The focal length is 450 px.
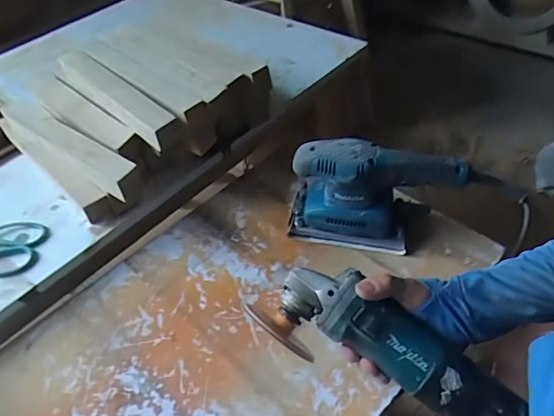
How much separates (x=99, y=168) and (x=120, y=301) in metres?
0.204

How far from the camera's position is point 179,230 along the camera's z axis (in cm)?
75.4

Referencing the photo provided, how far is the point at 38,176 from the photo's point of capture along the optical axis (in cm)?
80.2

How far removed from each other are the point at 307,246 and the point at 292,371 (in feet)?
0.664

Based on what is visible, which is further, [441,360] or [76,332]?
[76,332]

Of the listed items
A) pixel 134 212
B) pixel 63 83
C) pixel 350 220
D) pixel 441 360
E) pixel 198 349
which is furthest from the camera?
pixel 63 83

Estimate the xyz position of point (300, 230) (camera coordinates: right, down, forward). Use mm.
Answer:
(37, 36, 723)

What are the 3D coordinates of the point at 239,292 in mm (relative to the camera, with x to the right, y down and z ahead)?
(-56, 125, 669)

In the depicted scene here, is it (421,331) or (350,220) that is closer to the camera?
(421,331)

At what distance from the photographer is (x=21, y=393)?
1.920 ft

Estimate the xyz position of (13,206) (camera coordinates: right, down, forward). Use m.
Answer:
(-0.453, -0.002, 0.777)

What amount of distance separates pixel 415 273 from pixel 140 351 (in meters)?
0.409

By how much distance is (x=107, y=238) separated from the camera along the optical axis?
2.333 feet

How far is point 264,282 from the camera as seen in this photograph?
2.214 feet

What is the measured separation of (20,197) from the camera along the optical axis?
791 mm

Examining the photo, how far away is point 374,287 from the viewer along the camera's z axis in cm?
43.6

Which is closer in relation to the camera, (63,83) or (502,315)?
(502,315)

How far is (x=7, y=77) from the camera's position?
1.033 meters

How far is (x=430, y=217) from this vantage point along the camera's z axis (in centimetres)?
69.6

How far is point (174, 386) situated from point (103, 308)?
0.560 feet

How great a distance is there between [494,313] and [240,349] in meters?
0.320

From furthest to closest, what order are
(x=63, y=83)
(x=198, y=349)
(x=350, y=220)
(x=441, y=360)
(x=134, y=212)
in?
(x=63, y=83)
(x=134, y=212)
(x=350, y=220)
(x=198, y=349)
(x=441, y=360)

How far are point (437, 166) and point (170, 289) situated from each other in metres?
0.422
